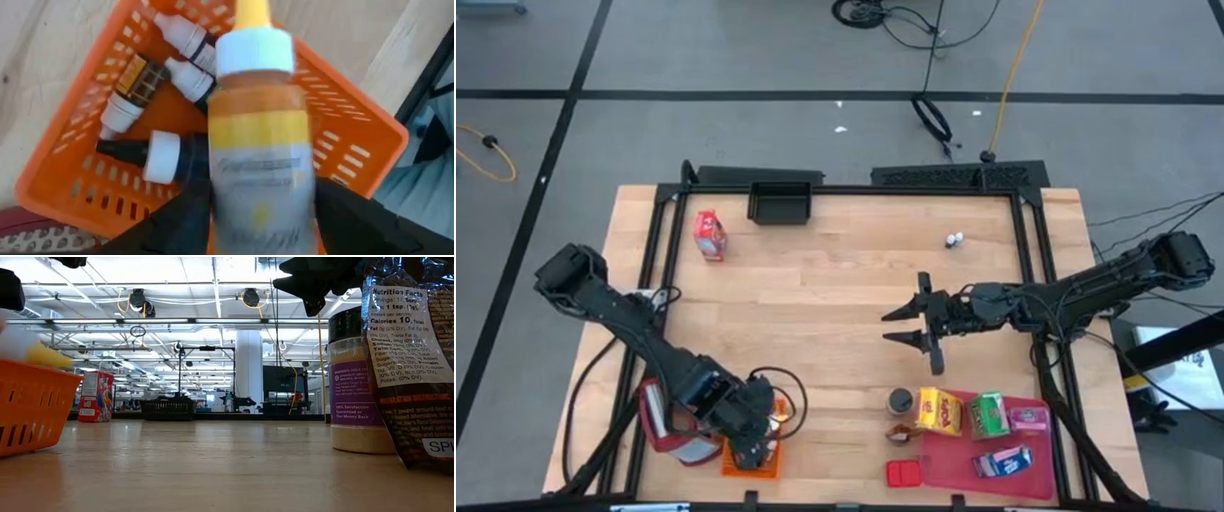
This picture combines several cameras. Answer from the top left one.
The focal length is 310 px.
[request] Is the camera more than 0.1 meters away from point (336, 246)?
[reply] No
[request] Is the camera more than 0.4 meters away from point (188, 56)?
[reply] No
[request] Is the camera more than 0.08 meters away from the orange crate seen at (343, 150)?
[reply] Yes
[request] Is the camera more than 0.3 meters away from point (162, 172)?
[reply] No
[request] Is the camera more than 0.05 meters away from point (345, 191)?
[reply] Yes
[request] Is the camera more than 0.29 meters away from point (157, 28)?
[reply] No
